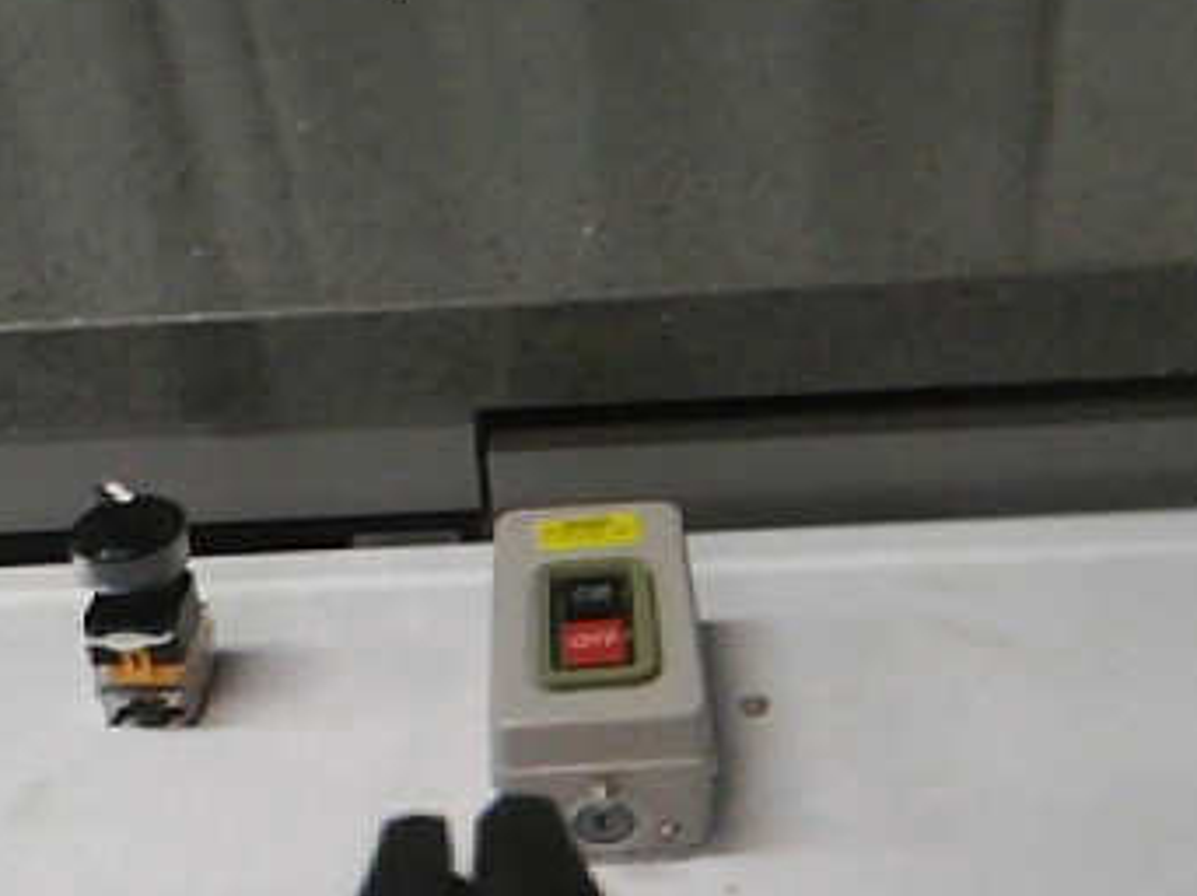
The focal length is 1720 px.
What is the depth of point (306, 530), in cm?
60.9
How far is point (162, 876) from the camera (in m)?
0.476
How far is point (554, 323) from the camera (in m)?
0.545
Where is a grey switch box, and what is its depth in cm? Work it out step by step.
Location: (600, 726)
Edge pixels: (491, 679), (705, 679)
Span in pixels = 705 − 491 = 214 px
True span ≈ 5.6 cm
Distance = focal length × true span ÷ span in pixels = 1720 × 5.6 ÷ 214 = 45.0 cm
